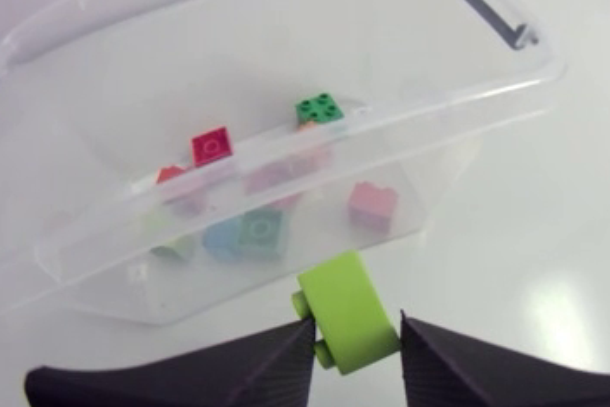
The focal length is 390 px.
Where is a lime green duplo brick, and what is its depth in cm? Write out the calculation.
Location: (340, 302)
Edge pixels: (317, 266), (366, 365)
Span in the image = √((366 − 317)² + (365 − 266)²) = 110 px
Actual span ≈ 3.2 cm
Distance from the camera = focal length × actual span / span in the image = 390 × 3.2 / 110 = 11.3 cm
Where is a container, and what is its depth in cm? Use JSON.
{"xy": [155, 78], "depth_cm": 24.2}
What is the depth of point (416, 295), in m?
0.273
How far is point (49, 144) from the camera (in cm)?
20.5
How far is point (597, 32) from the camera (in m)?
0.416
